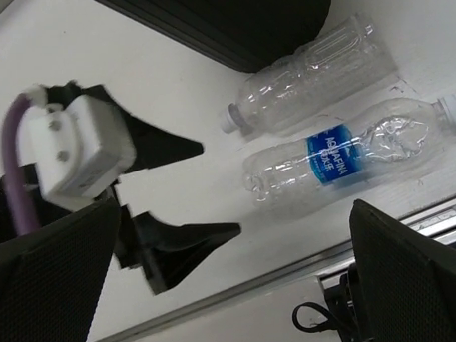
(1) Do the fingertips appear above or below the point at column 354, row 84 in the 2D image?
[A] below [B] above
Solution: [A]
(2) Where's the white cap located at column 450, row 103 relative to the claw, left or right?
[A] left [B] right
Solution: [B]
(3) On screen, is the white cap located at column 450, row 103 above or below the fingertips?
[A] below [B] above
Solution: [B]
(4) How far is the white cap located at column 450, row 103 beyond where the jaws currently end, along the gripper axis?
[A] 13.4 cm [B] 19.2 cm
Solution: [B]
